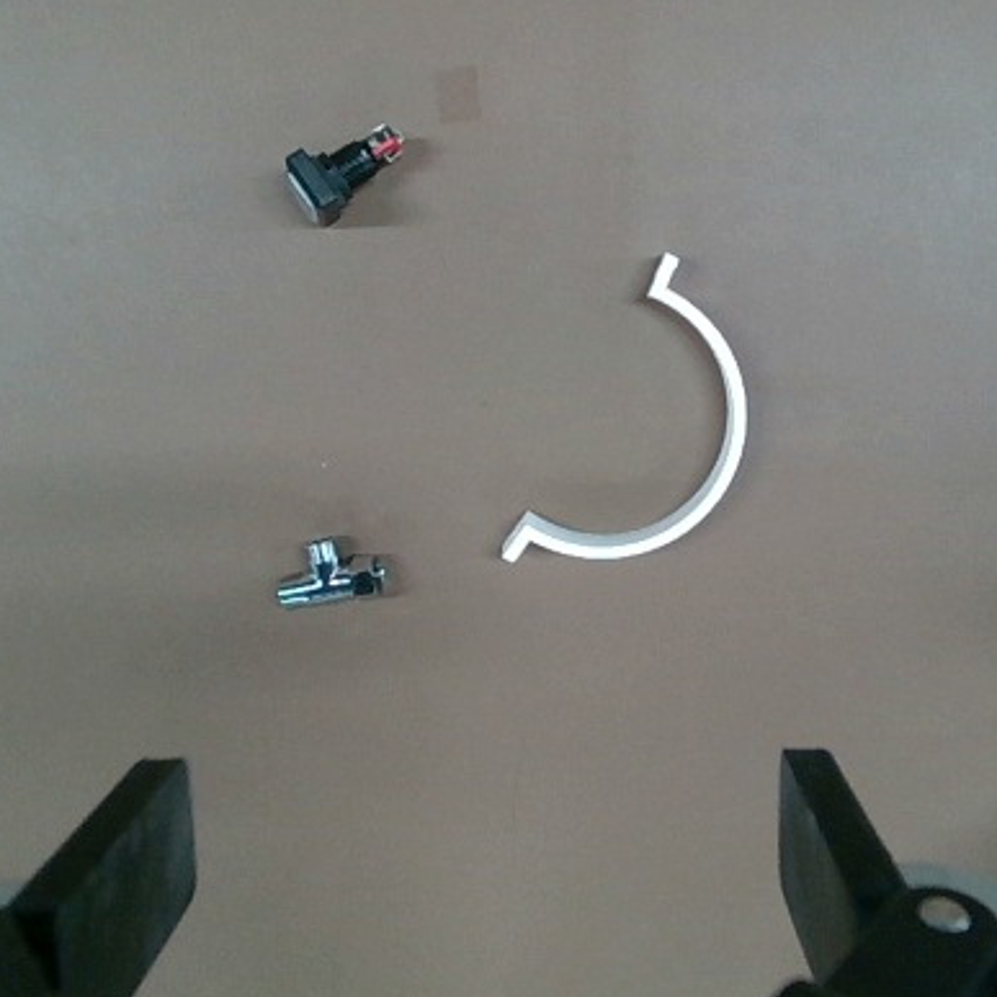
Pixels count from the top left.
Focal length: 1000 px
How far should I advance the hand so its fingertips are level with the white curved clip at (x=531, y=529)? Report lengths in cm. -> Roughly 40.0 cm
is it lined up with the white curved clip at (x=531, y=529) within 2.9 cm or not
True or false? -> False
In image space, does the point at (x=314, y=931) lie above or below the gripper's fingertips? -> Below
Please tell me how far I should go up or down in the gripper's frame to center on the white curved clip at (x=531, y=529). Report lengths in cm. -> Down by 4.6 cm
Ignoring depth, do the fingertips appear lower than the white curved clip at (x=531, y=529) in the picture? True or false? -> True
